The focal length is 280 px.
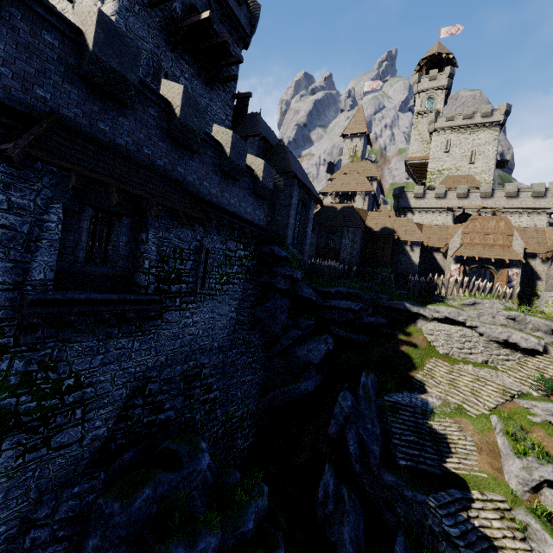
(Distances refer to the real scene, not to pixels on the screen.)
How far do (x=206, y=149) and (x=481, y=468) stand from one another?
20.6 m

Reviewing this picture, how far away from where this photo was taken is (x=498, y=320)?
2203 centimetres

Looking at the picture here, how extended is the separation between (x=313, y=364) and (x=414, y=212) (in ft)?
124

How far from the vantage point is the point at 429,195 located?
1770 inches

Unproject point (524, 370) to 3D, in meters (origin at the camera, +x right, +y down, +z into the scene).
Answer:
(17.91, 6.76, 19.94)

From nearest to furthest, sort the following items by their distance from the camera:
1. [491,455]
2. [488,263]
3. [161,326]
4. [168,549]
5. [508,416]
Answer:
[168,549] → [161,326] → [491,455] → [508,416] → [488,263]

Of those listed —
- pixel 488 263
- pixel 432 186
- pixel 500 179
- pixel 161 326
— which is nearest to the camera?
pixel 161 326

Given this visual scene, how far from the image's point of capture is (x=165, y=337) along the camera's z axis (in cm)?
1168

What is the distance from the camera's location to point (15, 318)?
7.18 meters

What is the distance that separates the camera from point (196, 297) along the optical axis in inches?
515

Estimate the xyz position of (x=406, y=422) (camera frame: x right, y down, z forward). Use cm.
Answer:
(766, 863, 1630)

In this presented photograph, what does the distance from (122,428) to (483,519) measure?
52.6 ft

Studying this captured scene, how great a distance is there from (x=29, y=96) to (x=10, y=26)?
4.46 feet

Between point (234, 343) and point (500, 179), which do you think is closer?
point (234, 343)

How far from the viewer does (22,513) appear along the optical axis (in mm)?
7820

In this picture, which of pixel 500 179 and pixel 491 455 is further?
pixel 500 179

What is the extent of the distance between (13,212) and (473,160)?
59.6 meters

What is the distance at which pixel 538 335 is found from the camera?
69.8 feet

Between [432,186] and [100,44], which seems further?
[432,186]

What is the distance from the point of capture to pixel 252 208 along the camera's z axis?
15.7 meters

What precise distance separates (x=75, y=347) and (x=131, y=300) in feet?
6.85

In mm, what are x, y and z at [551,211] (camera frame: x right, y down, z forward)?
(37977, -9002, 38156)

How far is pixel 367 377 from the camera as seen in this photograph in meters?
18.0
